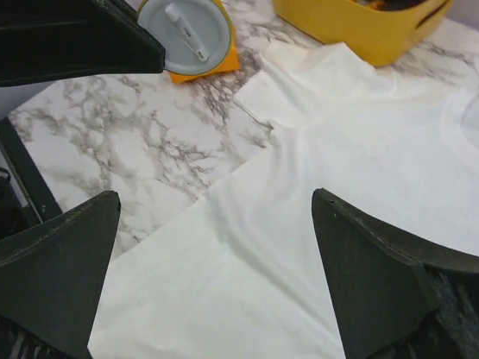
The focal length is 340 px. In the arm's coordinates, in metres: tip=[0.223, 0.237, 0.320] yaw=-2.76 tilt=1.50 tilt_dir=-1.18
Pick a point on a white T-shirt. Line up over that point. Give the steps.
White T-shirt: pixel (226, 283)
Spot straight below the gripper: (267, 322)
Offset right in the picture ~ -0.046 m
Offset up in the picture ~ 0.046 m
Picture right, in the arm's axes = (cos(yaw), sin(yaw)) = (cos(-2.76), sin(-2.76)) = (-0.928, -0.372)
Picture up, in the arm's axes = (-sin(yaw), cos(yaw)) = (0.372, -0.928)
Move = offset right * picture right + offset up * picture up = -0.046 * (-0.928, -0.372) + 0.046 * (0.372, -0.928) = (0.060, -0.026) m
Target = tip + move = (0.223, 0.237) + (0.060, -0.026) = (0.283, 0.211) m
Length of the move = sqrt(0.060**2 + (-0.026)**2) = 0.065 m
Lined up before moving (within 0.02 m)? 0.065 >= 0.02, so no
